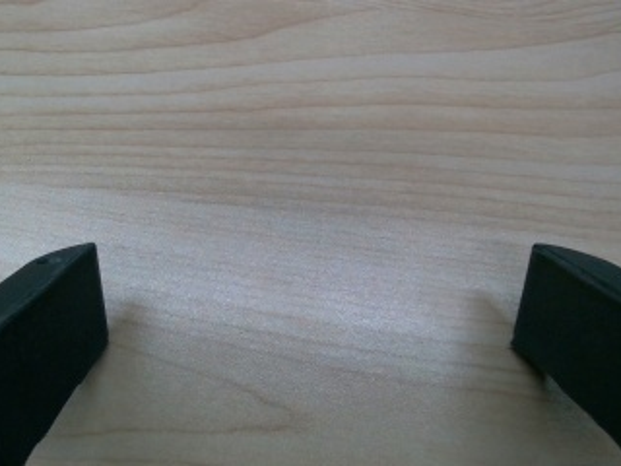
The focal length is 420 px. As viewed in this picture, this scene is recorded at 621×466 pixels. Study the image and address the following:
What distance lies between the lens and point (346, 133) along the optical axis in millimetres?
123

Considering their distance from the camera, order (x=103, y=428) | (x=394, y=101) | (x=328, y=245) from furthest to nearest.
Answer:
(x=394, y=101) → (x=328, y=245) → (x=103, y=428)

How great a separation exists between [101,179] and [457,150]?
0.324 feet

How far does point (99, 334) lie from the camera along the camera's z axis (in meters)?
0.084

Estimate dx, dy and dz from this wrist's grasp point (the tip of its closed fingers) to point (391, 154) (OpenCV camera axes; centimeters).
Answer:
(2.3, -3.1, 0.8)

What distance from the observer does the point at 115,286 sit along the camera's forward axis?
9.7 centimetres

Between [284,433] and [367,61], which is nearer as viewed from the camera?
[284,433]

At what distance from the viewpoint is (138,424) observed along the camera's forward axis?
0.276 feet

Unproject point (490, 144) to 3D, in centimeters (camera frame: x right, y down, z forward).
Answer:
(5.1, -2.5, 12.4)

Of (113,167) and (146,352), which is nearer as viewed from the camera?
(146,352)

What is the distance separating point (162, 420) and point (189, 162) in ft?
0.215

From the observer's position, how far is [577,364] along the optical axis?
0.075 metres

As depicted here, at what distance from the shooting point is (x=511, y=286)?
10.5 centimetres

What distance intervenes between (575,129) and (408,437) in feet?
0.331

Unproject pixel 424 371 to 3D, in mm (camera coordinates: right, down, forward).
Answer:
(25, 30, 94)

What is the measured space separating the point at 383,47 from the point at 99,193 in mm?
99

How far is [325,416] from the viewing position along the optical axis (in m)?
0.088

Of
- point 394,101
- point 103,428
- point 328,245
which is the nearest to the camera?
point 103,428

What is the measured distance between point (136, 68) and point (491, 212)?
113mm

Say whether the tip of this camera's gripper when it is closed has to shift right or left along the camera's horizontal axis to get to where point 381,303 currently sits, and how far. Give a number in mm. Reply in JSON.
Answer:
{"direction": "right", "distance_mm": 17}

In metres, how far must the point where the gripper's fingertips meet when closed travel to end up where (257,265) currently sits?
0.016

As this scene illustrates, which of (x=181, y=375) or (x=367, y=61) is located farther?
(x=367, y=61)

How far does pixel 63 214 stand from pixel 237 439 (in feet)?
0.233

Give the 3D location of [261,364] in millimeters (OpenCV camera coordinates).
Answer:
(-11, 29, 92)

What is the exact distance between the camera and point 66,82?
0.408 ft

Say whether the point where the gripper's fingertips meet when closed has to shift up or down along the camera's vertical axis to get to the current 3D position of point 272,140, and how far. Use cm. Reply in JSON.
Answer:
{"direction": "up", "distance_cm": 3.5}

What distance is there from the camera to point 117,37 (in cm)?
13.5
